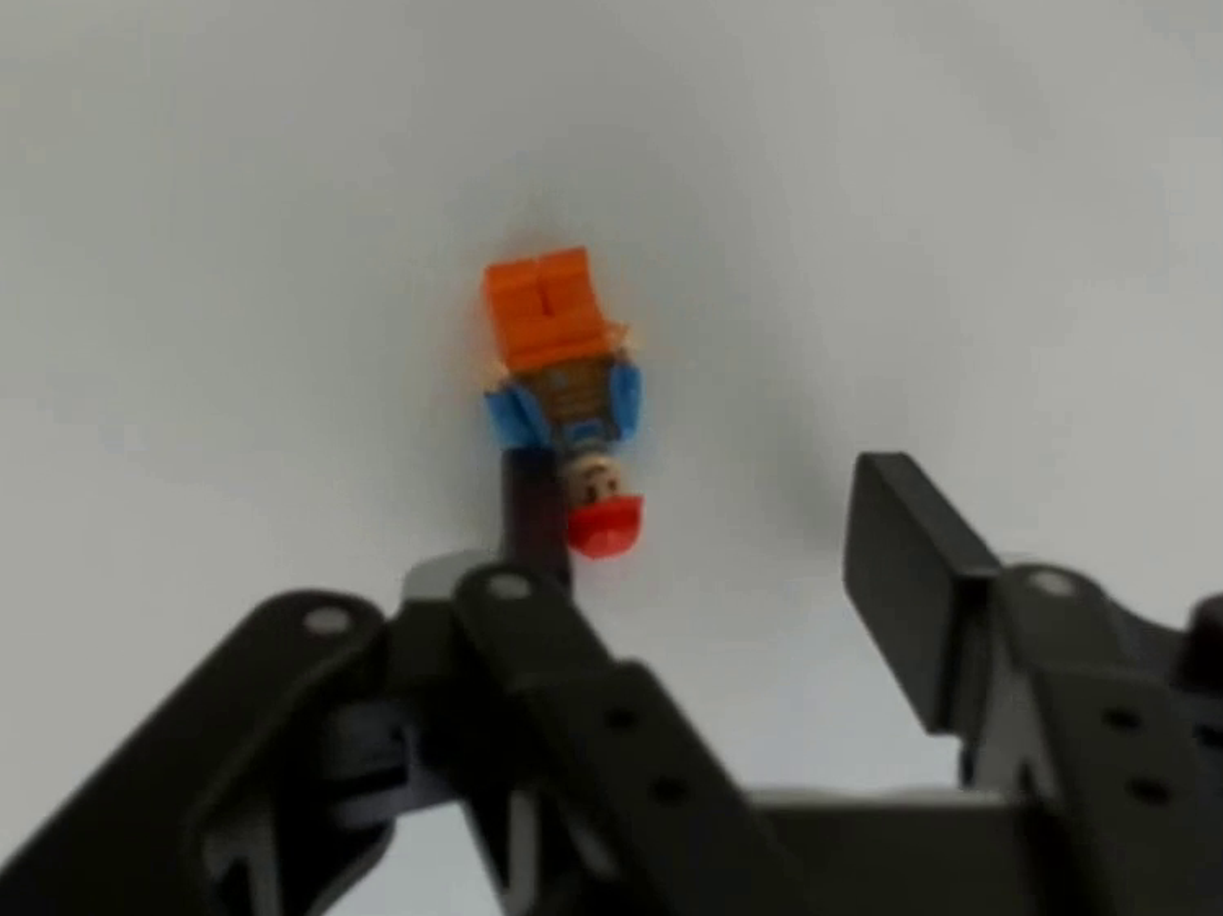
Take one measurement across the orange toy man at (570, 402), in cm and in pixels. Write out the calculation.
True size: about 2.2 cm
Opposite edges: (487, 404), (639, 402)
Size in pixels = sqrt((639 - 487)^2 + (404 - 402)^2) = 152 px
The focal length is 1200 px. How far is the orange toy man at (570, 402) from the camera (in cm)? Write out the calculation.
Distance = focal length * true size / size in pixels = 1200 * 2.2 / 152 = 17.4 cm
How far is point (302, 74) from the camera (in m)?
0.186
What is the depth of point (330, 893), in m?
0.115
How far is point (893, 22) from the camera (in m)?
0.195
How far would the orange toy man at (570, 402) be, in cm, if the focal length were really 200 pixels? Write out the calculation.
Distance = focal length * true size / size in pixels = 200 * 2.2 / 152 = 2.9 cm
